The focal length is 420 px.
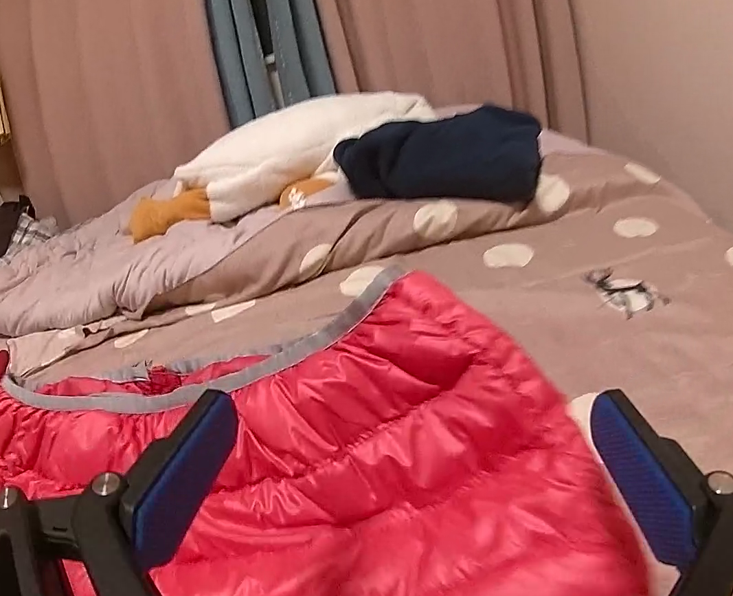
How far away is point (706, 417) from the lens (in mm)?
234

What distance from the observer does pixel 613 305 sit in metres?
0.379

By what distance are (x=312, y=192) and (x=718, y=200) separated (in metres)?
0.975

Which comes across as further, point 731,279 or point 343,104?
point 343,104

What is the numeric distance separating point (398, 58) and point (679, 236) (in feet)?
3.513

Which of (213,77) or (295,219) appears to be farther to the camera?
(213,77)

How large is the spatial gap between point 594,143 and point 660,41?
0.547 meters

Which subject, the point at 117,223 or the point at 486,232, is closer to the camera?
the point at 486,232

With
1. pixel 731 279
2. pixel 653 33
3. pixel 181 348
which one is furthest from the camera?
pixel 653 33

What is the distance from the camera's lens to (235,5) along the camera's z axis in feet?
3.540

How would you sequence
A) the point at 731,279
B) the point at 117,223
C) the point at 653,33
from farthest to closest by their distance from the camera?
1. the point at 117,223
2. the point at 653,33
3. the point at 731,279

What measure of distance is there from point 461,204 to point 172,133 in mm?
1157

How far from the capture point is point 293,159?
75.3 cm

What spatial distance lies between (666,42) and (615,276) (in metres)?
0.874

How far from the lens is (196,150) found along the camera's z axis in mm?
1316

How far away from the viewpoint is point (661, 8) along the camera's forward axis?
69.5cm

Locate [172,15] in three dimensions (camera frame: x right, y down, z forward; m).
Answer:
(-0.699, -0.931, 1.082)

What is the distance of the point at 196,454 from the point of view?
0.090 meters

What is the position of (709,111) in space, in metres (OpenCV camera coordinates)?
(0.825, -0.447, 0.690)

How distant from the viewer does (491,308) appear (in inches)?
17.30

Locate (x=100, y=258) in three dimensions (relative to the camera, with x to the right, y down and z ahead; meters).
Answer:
(-0.644, -0.083, 0.862)

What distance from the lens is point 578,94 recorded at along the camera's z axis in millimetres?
1240

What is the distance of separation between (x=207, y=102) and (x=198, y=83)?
7.7 centimetres
